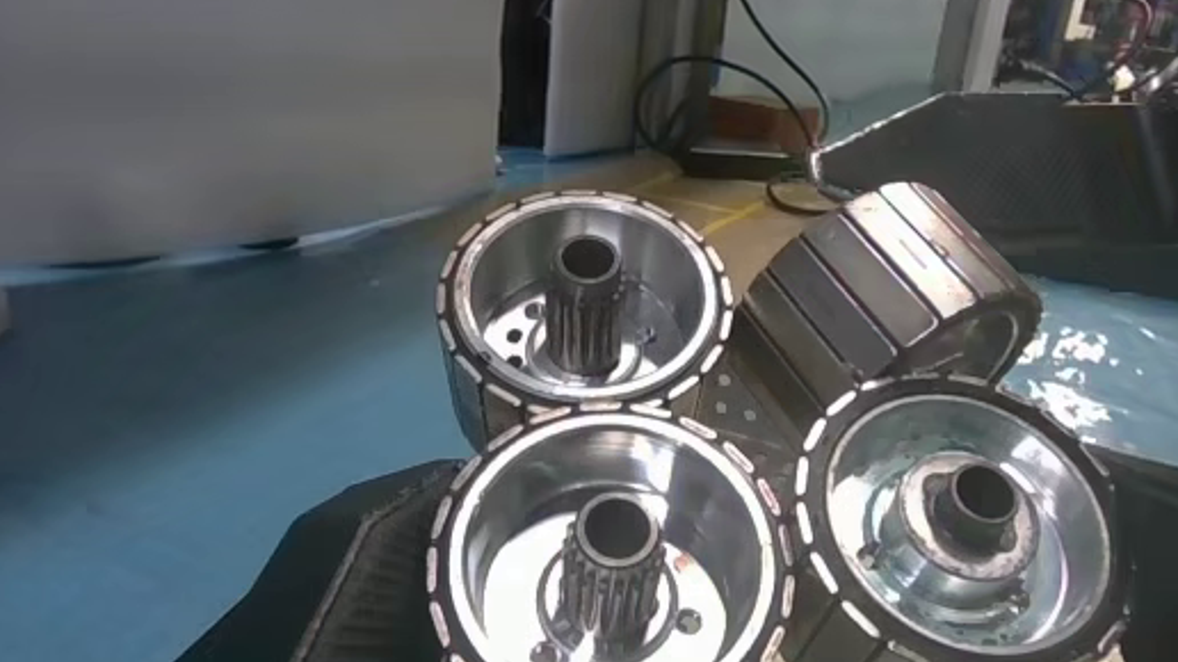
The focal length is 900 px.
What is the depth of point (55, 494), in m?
0.325
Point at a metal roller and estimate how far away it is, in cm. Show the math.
Pixel: (962, 574)
Edges: (795, 551), (1126, 570)
Size in the image = √((1126 - 795)² + (570 - 551)²) = 332 px
True size ≈ 3.1 cm
Distance = focal length · true size / size in the image = 900 · 3.1 / 332 = 8.4 cm
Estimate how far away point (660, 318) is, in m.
0.108
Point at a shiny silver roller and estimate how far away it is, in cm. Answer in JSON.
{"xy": [612, 583], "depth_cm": 7.9}
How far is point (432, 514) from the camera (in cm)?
9.3
